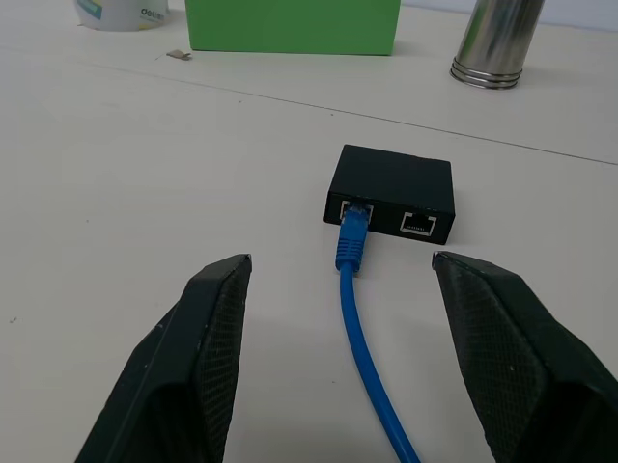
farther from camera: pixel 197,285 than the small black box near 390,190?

no

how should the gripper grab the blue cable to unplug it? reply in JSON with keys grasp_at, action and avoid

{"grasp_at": "the plug end, pressing the latch if it has one", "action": "pull straight out of the port while the part it's plugged into is held still", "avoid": "yanking on the cord or bending it sharply"}

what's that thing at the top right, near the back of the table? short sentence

It's a shiny silver metal cylinder with ridges around its base.

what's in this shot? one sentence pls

Two dark gripper fingers face a small black box with a blue network cable plugged into it on a white table, with a green box, a shiny metal cylinder and part of a whitish round item behind.

